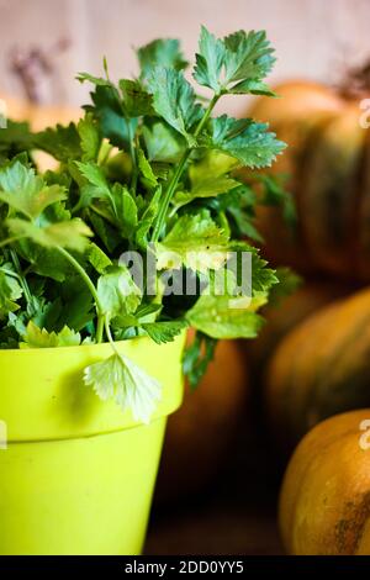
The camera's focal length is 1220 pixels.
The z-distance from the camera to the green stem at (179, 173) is 774 millimetres.
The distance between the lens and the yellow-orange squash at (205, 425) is 1089 millimetres.
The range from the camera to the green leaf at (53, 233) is 676 millimetres.
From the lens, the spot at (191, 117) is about 774 millimetres away.
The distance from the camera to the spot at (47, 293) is 786 millimetres.
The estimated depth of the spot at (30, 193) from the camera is 710 millimetres.
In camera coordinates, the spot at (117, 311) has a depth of 750 millimetres.
